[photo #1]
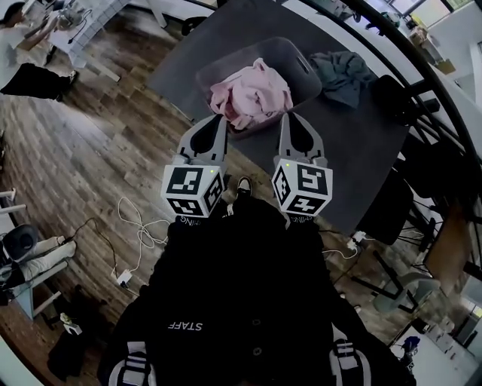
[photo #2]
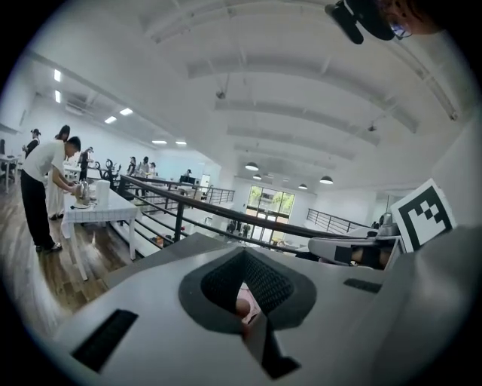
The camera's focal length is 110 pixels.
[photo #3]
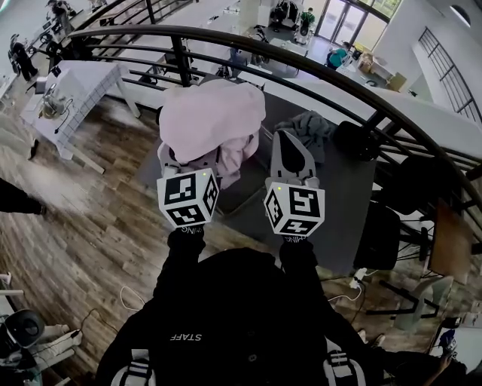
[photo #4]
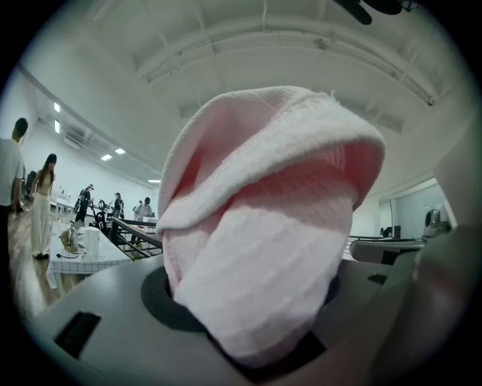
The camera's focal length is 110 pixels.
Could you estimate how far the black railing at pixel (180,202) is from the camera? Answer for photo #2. 3.7 feet
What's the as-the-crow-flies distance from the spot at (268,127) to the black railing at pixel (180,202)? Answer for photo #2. 13.1 feet
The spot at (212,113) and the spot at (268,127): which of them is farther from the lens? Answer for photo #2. the spot at (268,127)
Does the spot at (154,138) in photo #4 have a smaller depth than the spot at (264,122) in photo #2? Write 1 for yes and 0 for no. 1
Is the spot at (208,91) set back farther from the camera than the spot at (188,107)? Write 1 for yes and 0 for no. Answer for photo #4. 0
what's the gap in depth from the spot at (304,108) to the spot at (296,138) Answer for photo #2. 5.2 feet
